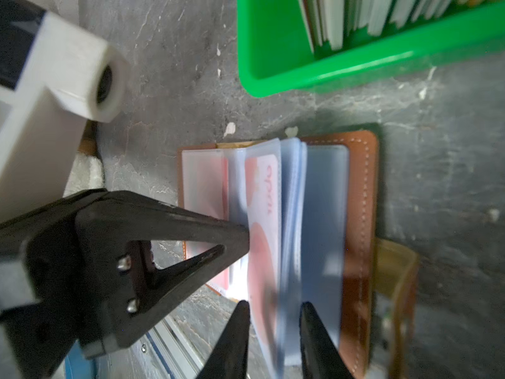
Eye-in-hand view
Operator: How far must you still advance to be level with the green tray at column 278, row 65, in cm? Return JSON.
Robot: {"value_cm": 2.9}
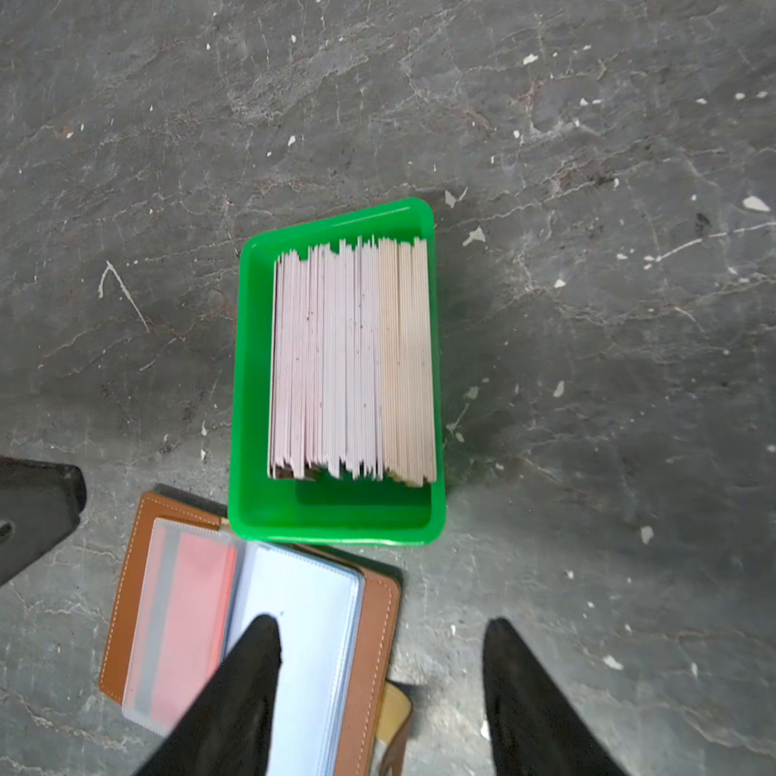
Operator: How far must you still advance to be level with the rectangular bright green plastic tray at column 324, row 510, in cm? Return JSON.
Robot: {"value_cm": 9.4}
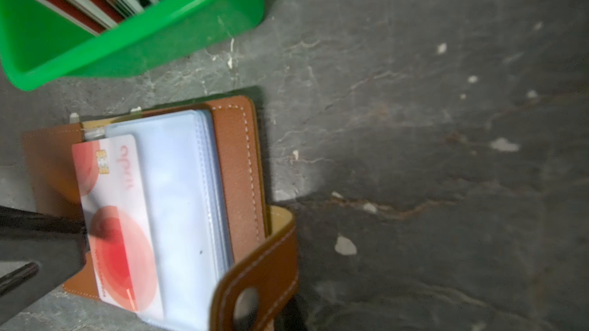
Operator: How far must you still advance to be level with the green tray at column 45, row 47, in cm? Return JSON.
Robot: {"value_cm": 3.2}
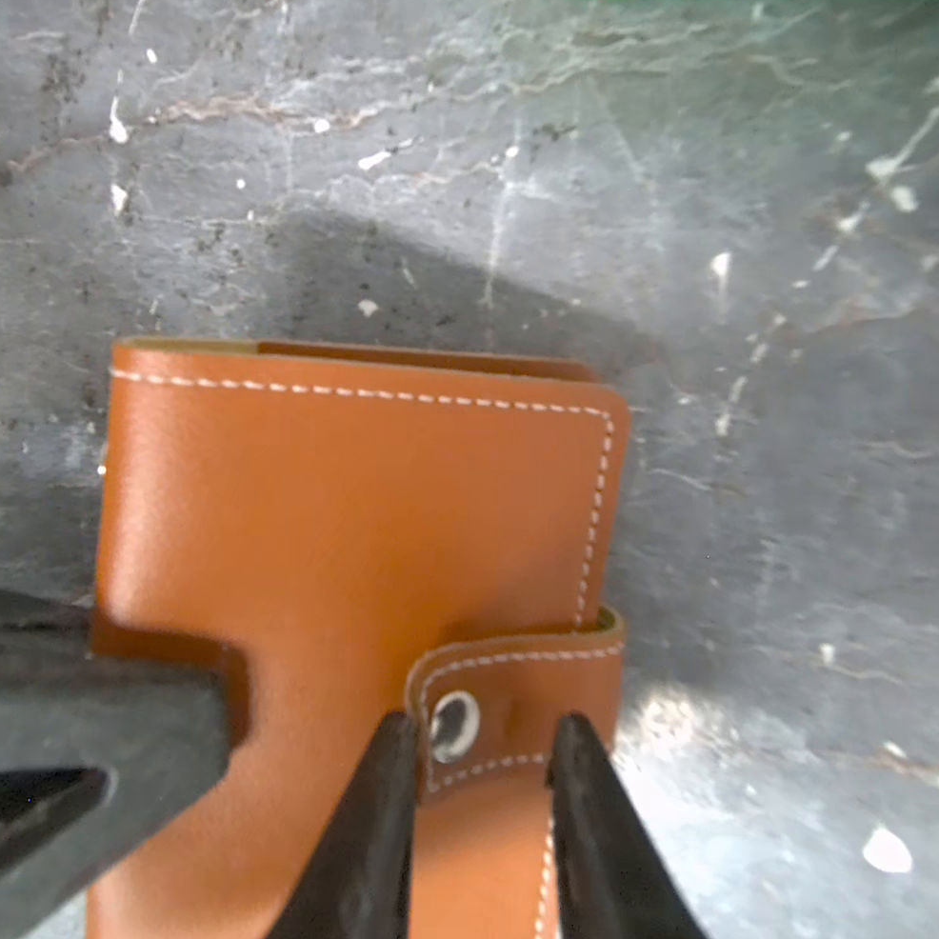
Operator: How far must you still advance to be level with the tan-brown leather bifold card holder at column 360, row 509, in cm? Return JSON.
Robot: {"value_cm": 1.3}
